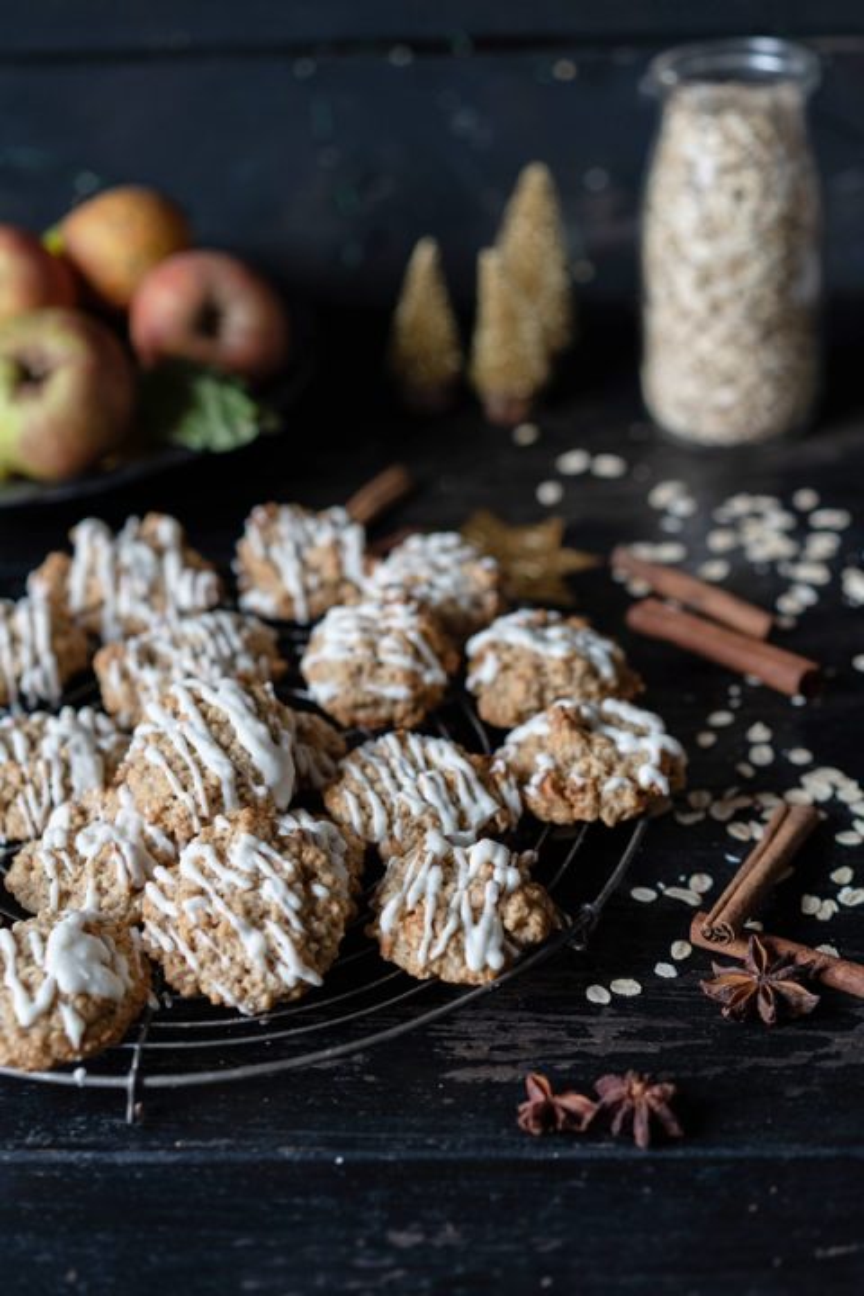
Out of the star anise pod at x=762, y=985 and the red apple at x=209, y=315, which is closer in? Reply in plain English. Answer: Between the star anise pod at x=762, y=985 and the red apple at x=209, y=315, the one more in the foreground is the star anise pod.
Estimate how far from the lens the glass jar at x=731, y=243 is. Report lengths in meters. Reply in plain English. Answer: From the lens, the glass jar at x=731, y=243 is about 0.899 metres away.
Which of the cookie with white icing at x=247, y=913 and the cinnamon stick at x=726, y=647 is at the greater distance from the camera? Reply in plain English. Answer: Between the cookie with white icing at x=247, y=913 and the cinnamon stick at x=726, y=647, the one lying at greater depth is the cinnamon stick.
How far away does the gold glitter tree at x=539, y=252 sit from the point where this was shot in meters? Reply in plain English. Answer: Seen from the camera, the gold glitter tree at x=539, y=252 lies at a depth of 0.987 metres.
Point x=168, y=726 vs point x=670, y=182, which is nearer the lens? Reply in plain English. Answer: Comparing point x=168, y=726 and point x=670, y=182, the smaller distance from the camera belongs to point x=168, y=726.
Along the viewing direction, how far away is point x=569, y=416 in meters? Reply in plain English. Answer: From the viewpoint of this photo, point x=569, y=416 is 0.991 metres away.
